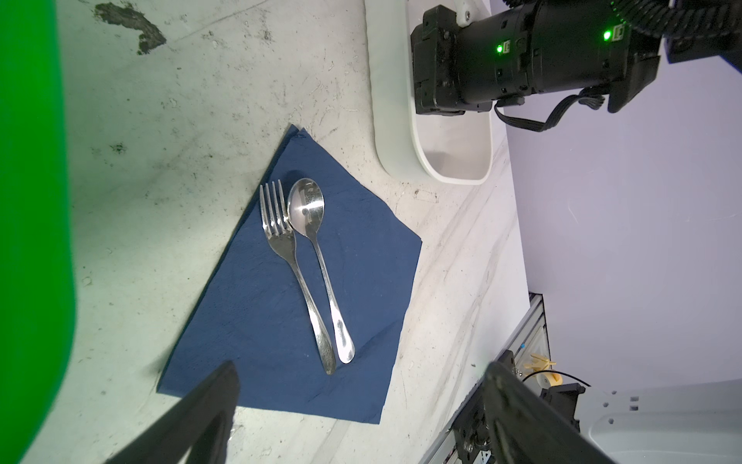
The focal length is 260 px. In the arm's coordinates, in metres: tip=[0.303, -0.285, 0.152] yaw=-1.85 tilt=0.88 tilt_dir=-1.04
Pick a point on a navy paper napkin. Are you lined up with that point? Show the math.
Navy paper napkin: pixel (248, 326)
Spot straight below the gripper: (248, 320)
Offset right in the image ≈ 0.001 m
Offset up in the image ≈ -0.004 m
Image right, in the arm's axes = (cos(yaw), sin(yaw)) = (cos(-1.85), sin(-1.85)) = (-0.276, -0.961)
Image up, in the arm's axes = (-sin(yaw), cos(yaw)) = (0.961, -0.276)
Move = offset right × image right + offset up × image up = 0.001 × (-0.276, -0.961) + (-0.004) × (0.961, -0.276) = (-0.004, 0.000) m
Goal = tip + move = (0.303, -0.285) + (-0.004, 0.000) = (0.299, -0.285) m
Length of the move = √((-0.004)² + 0.000²) = 0.004 m
Lined up (within 0.02 m)? 0.004 < 0.02, so yes
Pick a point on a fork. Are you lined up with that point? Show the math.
Fork: pixel (276, 227)
Spot straight below the gripper: (248, 320)
Offset right in the image ≈ 0.018 m
Offset up in the image ≈ 0.065 m
Image right, in the arm's axes = (cos(yaw), sin(yaw)) = (cos(-1.85), sin(-1.85)) = (-0.276, -0.961)
Image up, in the arm's axes = (-sin(yaw), cos(yaw)) = (0.961, -0.276)
Move = offset right × image right + offset up × image up = 0.018 × (-0.276, -0.961) + 0.065 × (0.961, -0.276) = (0.057, -0.035) m
Goal = tip + move = (0.303, -0.285) + (0.057, -0.035) = (0.360, -0.320) m
Length of the move = √(0.057² + (-0.035)²) = 0.067 m
Lined up (within 0.02 m)? 0.067 ≥ 0.02, so no
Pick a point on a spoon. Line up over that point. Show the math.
Spoon: pixel (305, 195)
Spot straight below the gripper: (248, 320)
Offset right in the image ≈ 0.034 m
Offset up in the image ≈ 0.090 m
Image right, in the arm's axes = (cos(yaw), sin(yaw)) = (cos(-1.85), sin(-1.85)) = (-0.276, -0.961)
Image up, in the arm's axes = (-sin(yaw), cos(yaw)) = (0.961, -0.276)
Move = offset right × image right + offset up × image up = 0.034 × (-0.276, -0.961) + 0.090 × (0.961, -0.276) = (0.077, -0.058) m
Goal = tip + move = (0.303, -0.285) + (0.077, -0.058) = (0.380, -0.343) m
Length of the move = √(0.077² + (-0.058)²) = 0.096 m
Lined up already (within 0.02 m)? 0.096 ≥ 0.02, so no
